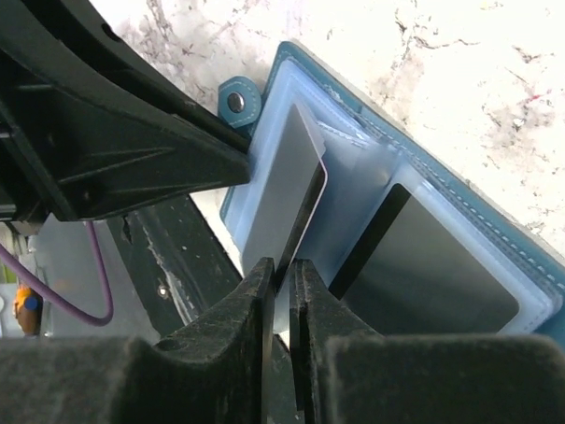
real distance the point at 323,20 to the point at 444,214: 0.10 m
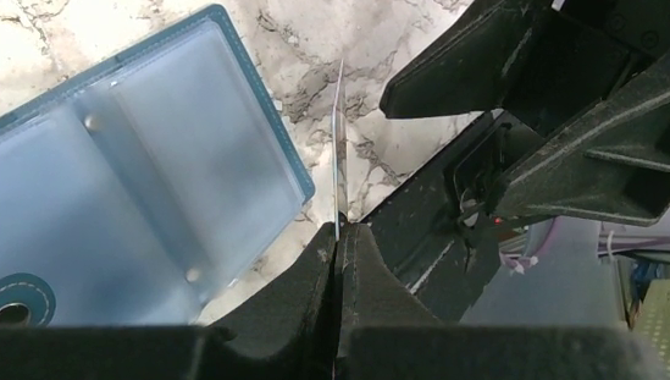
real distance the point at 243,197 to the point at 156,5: 0.09 m
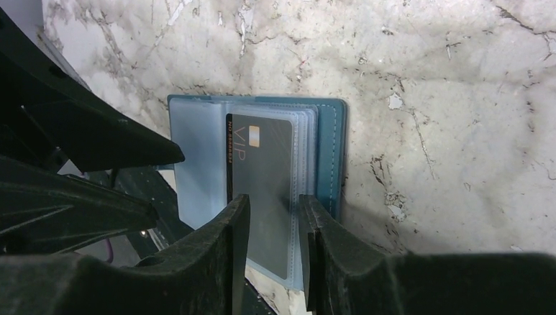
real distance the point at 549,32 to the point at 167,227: 0.30 m
